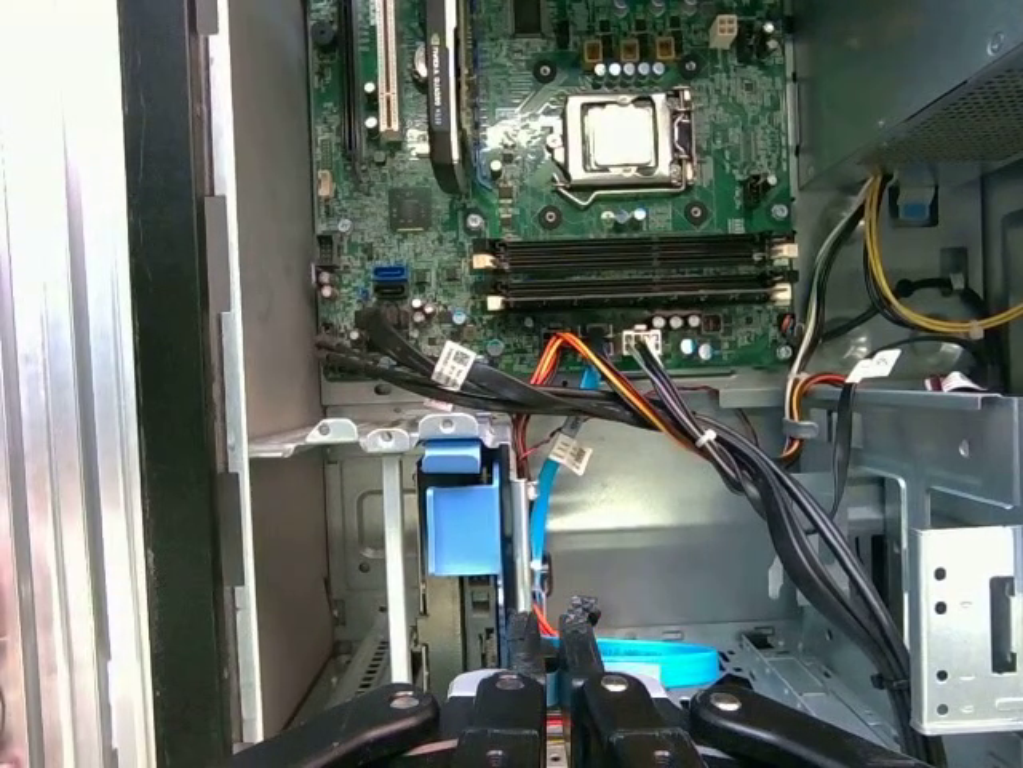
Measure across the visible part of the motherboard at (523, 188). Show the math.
Real size: about 24.4 cm
Endpoints: (315, 188), (788, 188)
Size in the image = 788 - 315 = 473 px
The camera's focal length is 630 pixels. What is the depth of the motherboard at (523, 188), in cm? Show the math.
Depth = focal length * real size / size in the image = 630 * 24.4 / 473 = 32.5 cm
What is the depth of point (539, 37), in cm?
32.4
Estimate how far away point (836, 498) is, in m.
0.260
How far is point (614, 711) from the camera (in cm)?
10.1
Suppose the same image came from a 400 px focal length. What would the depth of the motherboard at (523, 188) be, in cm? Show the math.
Depth = focal length * real size / size in the image = 400 * 24.4 / 473 = 20.6 cm
